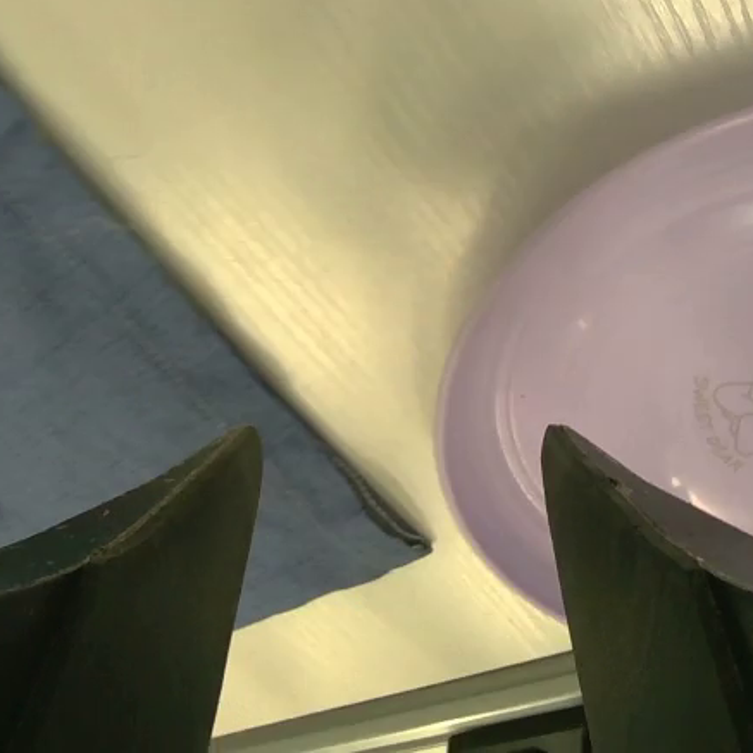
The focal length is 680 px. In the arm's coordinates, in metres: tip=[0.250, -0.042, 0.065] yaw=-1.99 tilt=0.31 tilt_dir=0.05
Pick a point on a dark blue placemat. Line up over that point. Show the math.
Dark blue placemat: pixel (40, 357)
Spot straight below the gripper: (430, 308)
Offset right in the image ≈ -0.128 m
Offset up in the image ≈ -0.027 m
Image right, in the arm's axes = (cos(yaw), sin(yaw)) = (cos(-1.99), sin(-1.99)) = (-0.407, -0.913)
Image up, in the arm's axes = (-sin(yaw), cos(yaw)) = (0.913, -0.407)
Move = offset right × image right + offset up × image up = -0.128 × (-0.407, -0.913) + (-0.027) × (0.913, -0.407) = (0.027, 0.128) m
Goal = tip + move = (0.250, -0.042) + (0.027, 0.128) = (0.277, 0.086) m
Distance to move = √(0.027² + 0.128²) = 0.131 m
Lined up before the move (within 0.02 m)? 0.131 ≥ 0.02, so no
